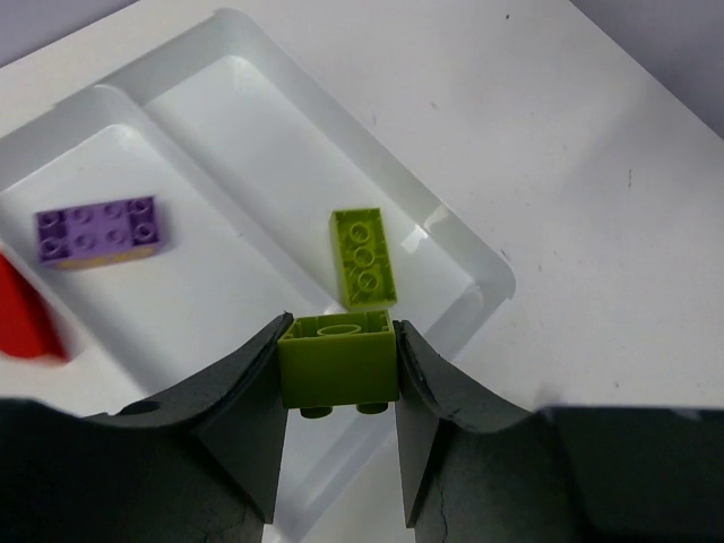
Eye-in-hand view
the lime brick near (337, 371) to the tray near (227, 136) straight line: 238mm
Euclidean distance the red brick near (23, 322) to point (120, 391): 60mm
range to the red brick near (23, 322): 215mm
estimated 3D distance, point (433, 206) to point (417, 68): 145mm
